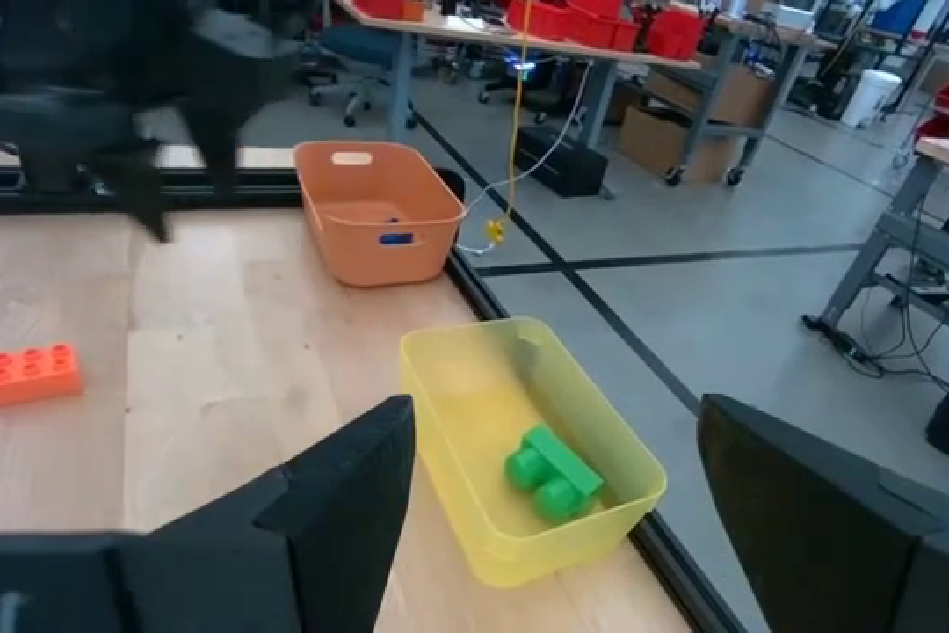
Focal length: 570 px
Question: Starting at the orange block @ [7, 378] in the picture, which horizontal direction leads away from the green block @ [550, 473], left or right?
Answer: left

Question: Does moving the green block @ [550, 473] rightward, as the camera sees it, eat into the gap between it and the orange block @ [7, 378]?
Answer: no

